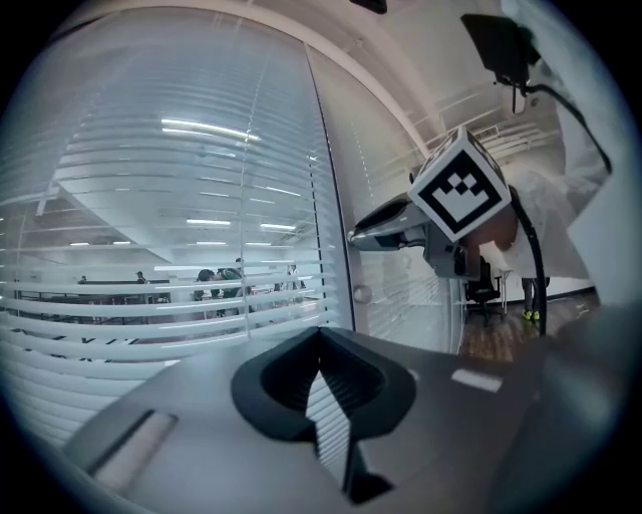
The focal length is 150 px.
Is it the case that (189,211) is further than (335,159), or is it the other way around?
(335,159)

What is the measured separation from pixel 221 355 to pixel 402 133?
141.2 cm

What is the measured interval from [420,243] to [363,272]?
122 millimetres

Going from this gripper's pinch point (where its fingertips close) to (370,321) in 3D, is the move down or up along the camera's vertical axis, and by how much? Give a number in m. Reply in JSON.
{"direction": "down", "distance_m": 0.063}

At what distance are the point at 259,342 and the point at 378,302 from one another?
22.3 cm

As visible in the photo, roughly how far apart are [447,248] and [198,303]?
256 millimetres

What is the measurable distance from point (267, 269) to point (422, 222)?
167mm

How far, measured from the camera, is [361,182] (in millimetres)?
313

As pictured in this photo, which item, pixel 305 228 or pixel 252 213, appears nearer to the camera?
pixel 252 213

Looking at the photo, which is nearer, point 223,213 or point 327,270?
point 223,213

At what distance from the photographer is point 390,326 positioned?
297 millimetres

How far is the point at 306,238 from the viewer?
0.673ft

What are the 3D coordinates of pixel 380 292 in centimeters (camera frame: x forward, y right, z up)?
(28.4, 12.2, -6.9)

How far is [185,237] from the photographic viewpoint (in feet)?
0.396

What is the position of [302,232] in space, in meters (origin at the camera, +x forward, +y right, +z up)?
(0.203, -0.023, 0.035)

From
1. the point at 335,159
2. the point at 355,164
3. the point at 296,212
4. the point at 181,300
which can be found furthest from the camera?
the point at 355,164

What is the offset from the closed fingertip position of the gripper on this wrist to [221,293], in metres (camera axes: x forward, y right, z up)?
(0.035, -0.114, 0.015)

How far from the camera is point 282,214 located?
19.0cm

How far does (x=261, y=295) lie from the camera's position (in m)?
0.159

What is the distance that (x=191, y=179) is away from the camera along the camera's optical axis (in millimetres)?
126

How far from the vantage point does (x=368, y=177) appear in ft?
1.114

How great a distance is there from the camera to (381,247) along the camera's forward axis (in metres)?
0.185

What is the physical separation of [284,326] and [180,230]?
15.1 cm

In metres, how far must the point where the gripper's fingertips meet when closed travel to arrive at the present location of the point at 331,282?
0.107

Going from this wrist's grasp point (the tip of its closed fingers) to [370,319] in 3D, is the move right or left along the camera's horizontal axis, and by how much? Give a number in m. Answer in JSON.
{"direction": "right", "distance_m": 0.085}

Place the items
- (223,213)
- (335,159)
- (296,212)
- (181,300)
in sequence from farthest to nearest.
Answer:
(335,159) → (296,212) → (223,213) → (181,300)

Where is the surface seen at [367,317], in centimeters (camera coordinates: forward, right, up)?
(24.7, 8.4, -10.4)
